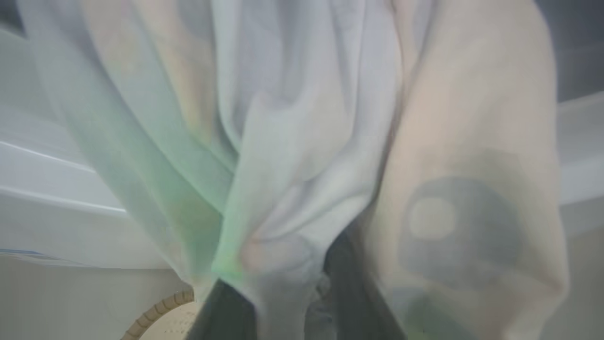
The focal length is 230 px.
Of pixel (180, 307) and pixel (144, 301), nearest the camera position is pixel (180, 307).
The estimated depth of pixel (72, 306) from the camera is 28.9 cm.
In camera coordinates, pixel (50, 309) has a depth of 28.1 cm.
Measured from the camera, pixel (127, 310) is 30.0 cm away.
